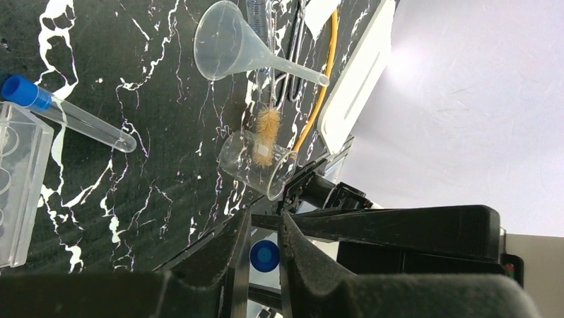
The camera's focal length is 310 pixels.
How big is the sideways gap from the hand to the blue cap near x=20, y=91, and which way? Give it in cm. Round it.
11 cm to the left
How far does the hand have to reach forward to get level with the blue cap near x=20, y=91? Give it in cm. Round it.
about 4 cm
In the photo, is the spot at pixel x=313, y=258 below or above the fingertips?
below
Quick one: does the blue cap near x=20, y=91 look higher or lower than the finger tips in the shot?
higher
